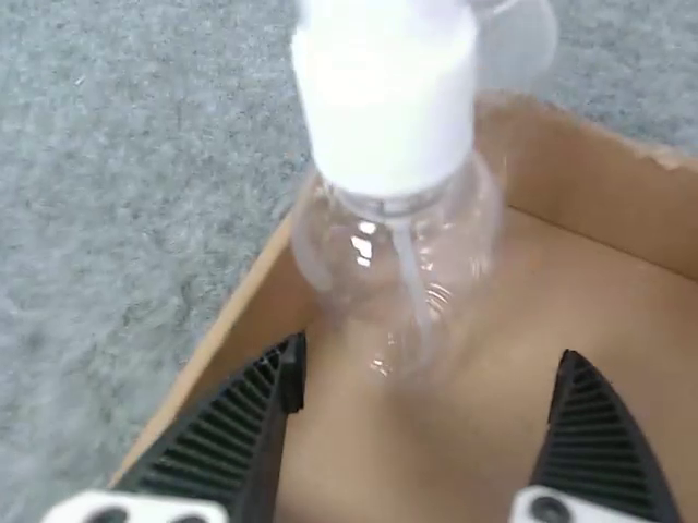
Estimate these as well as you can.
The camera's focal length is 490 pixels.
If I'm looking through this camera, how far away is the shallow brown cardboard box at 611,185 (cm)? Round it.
Approximately 17 centimetres.
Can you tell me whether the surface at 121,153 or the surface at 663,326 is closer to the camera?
The surface at 663,326 is closer to the camera.
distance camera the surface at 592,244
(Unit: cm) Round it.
The surface at 592,244 sits about 18 centimetres away.
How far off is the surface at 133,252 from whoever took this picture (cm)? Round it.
Close to 20 centimetres.
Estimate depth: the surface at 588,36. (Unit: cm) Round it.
The camera is 24 centimetres from the surface at 588,36.
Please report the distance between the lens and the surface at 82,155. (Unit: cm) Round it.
I'd say 23 centimetres.
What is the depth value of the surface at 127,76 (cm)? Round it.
Close to 25 centimetres.
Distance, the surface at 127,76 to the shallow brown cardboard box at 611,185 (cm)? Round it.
Around 23 centimetres, point to point.
